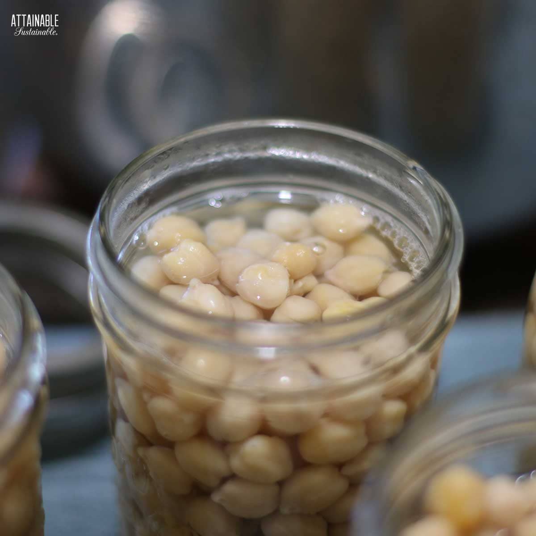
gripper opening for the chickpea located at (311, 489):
1.0cm.
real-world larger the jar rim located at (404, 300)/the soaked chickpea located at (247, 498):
The jar rim.
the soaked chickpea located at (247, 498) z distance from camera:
27.0cm.
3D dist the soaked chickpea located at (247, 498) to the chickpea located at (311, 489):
1.5cm.
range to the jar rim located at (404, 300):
26.1cm.
